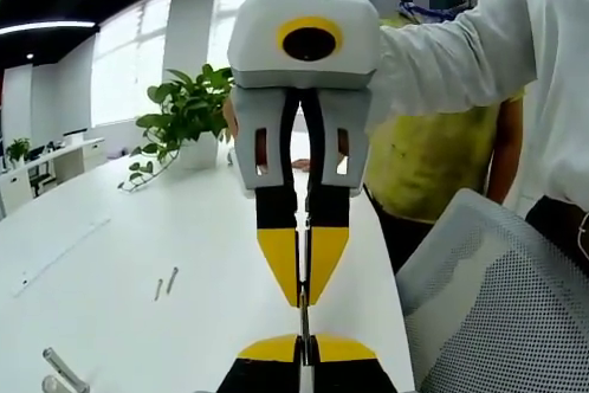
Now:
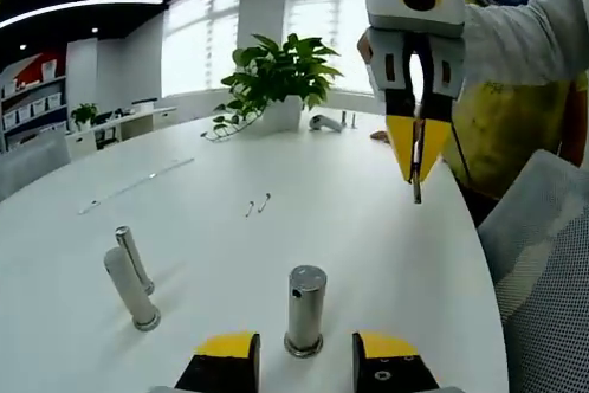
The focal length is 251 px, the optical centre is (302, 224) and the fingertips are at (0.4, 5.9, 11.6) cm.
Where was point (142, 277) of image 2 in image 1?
[76, 381]
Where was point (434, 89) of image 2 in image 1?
[324, 178]
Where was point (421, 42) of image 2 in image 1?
[309, 101]
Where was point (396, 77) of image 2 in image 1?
[270, 166]
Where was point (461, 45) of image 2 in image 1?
[366, 100]
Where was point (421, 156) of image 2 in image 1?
[309, 272]
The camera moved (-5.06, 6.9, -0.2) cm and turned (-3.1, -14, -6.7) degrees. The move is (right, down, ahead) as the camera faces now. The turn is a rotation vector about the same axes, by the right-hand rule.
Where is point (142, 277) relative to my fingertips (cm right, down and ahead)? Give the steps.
Same point in image 1: (76, 381)
Lens distortion: too large to triangulate
Depth ≈ 17.6 cm
Right of the camera ≈ -13.5 cm
Down from the camera ≈ 4.5 cm
From the fingertips = (right, down, depth) - fingertips = (-13.5, 4.5, 17.6) - (0.4, 5.9, 11.6) = (-13.9, -1.4, 6.0) cm
If I closed now, would that point be between the fingertips? no
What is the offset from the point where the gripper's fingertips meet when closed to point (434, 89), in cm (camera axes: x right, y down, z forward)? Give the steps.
Same point in image 1: (324, 178)
Lens distortion: too large to triangulate
Depth ≈ 14.9 cm
Right of the camera ≈ 9.9 cm
Down from the camera ≈ -10.1 cm
From the fingertips = (right, down, depth) - fingertips = (9.9, -10.1, 14.9) - (0.4, 5.9, 11.6) = (9.5, -16.0, 3.3) cm
If I closed now, would that point be between the fingertips? no
